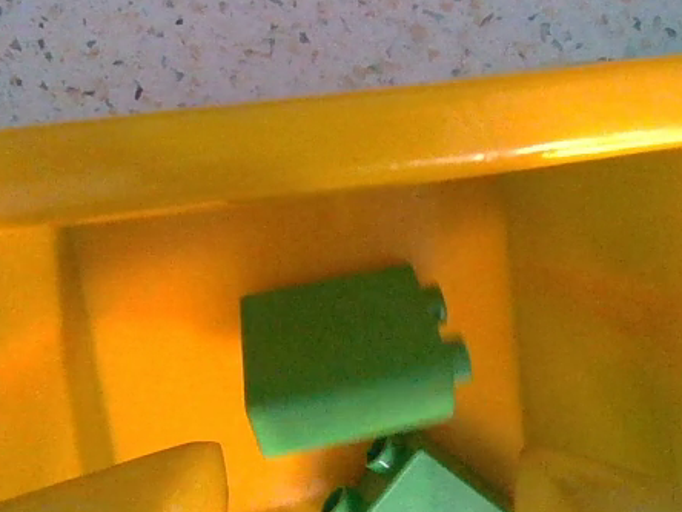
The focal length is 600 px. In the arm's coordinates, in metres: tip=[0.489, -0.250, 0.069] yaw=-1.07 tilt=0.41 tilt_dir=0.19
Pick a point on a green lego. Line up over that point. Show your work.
Green lego: pixel (349, 362)
Where the gripper would land: (357, 437)
Error right in the picture ≈ -0.001 m
Error up in the picture ≈ 0.013 m
Picture right, in the arm's axes = (cos(yaw), sin(yaw)) = (cos(-1.07), sin(-1.07)) = (0.480, -0.877)
Picture up, in the arm's axes = (-sin(yaw), cos(yaw)) = (0.877, 0.480)
Move = error right * picture right + error up * picture up = -0.001 * (0.480, -0.877) + 0.013 * (0.877, 0.480) = (0.011, 0.007) m
Target = tip + move = (0.489, -0.250) + (0.011, 0.007) = (0.500, -0.243) m
Length of the move = sqrt(0.011^2 + 0.007^2) = 0.013 m
Lined up before the move (within 0.02 m)? 0.013 < 0.02, so yes
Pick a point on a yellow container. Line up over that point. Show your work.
Yellow container: pixel (604, 216)
Where the gripper would land: (357, 437)
Error right in the picture ≈ 0.037 m
Error up in the picture ≈ 0.040 m
Picture right, in the arm's axes = (cos(yaw), sin(yaw)) = (cos(-1.07), sin(-1.07)) = (0.480, -0.877)
Picture up, in the arm's axes = (-sin(yaw), cos(yaw)) = (0.877, 0.480)
Move = error right * picture right + error up * picture up = 0.037 * (0.480, -0.877) + 0.040 * (0.877, 0.480) = (0.053, -0.013) m
Target = tip + move = (0.489, -0.250) + (0.053, -0.013) = (0.542, -0.263) m
Length of the move = sqrt(0.053^2 + (-0.013)^2) = 0.055 m
Lined up before the move (within 0.02 m)? 0.055 >= 0.02, so no
